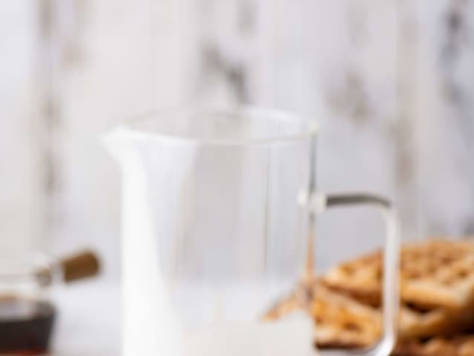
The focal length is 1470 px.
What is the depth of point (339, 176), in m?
1.04
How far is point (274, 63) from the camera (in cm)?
102.3
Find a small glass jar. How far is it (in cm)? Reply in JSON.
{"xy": [5, 302], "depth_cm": 79.7}
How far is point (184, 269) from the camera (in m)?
0.65
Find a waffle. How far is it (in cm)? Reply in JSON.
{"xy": [335, 319], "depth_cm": 73.9}
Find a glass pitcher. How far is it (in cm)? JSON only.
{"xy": [225, 277], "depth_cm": 64.7}
